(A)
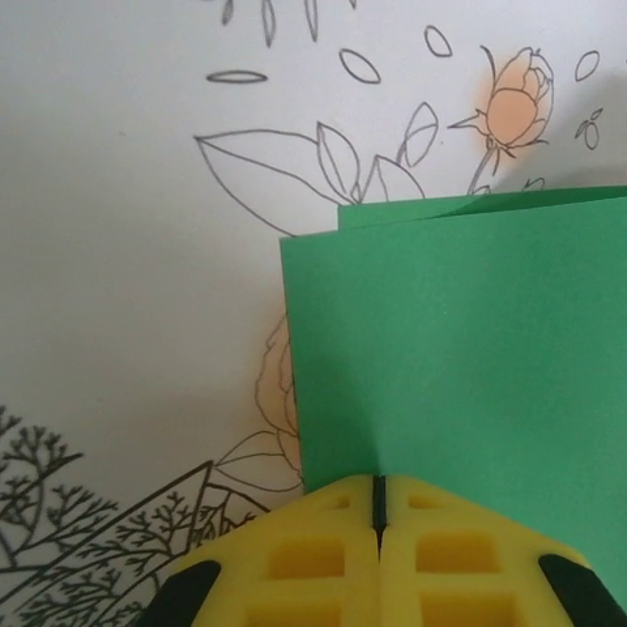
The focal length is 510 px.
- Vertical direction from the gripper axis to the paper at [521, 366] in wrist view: up
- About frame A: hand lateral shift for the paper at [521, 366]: right 2.8 centimetres
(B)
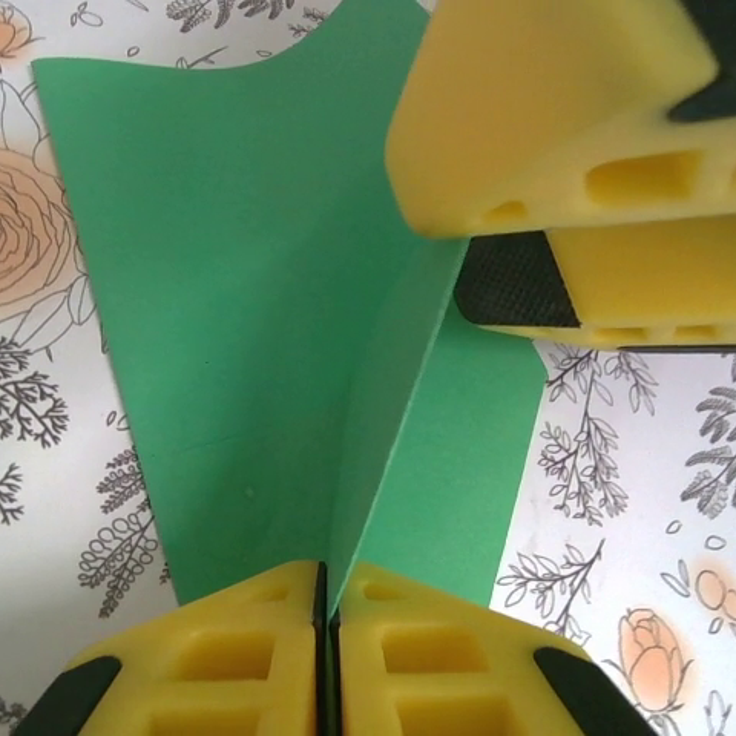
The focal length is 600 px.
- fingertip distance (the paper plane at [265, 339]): 5.2 centimetres
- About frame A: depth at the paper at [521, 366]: 9.8 centimetres
